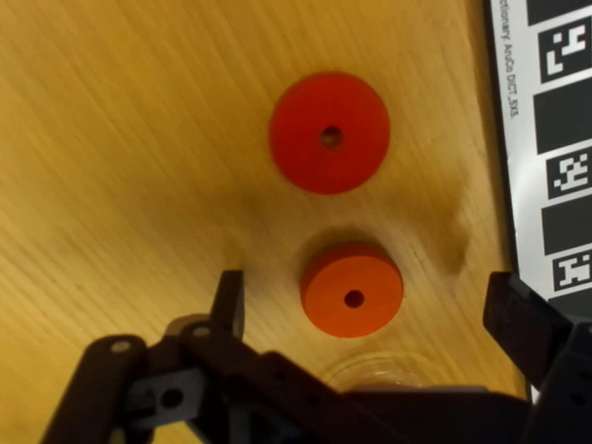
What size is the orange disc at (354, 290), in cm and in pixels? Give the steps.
Actual size: about 3.6 cm
Edges: (301, 290), (402, 290)
Size in pixels = 402 - 301 = 101 px
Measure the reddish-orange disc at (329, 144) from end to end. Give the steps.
Actual size: about 3.6 cm
Edges: (329, 72), (329, 193)
Size in pixels = 193 - 72 = 121 px
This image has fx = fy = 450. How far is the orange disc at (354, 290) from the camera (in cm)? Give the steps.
Distance from the camera = focal length * actual size / size in pixels = 450 * 3.6 / 101 = 16.0 cm
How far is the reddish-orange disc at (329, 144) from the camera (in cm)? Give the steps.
Distance from the camera = focal length * actual size / size in pixels = 450 * 3.6 / 121 = 13.4 cm
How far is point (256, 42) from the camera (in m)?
0.13
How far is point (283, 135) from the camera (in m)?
0.13
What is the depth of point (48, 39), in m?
0.13
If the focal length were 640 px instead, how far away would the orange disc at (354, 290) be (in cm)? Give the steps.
Distance from the camera = focal length * actual size / size in pixels = 640 * 3.6 / 101 = 22.8 cm
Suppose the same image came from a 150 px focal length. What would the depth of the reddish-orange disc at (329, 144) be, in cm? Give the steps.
Distance from the camera = focal length * actual size / size in pixels = 150 * 3.6 / 121 = 4.5 cm
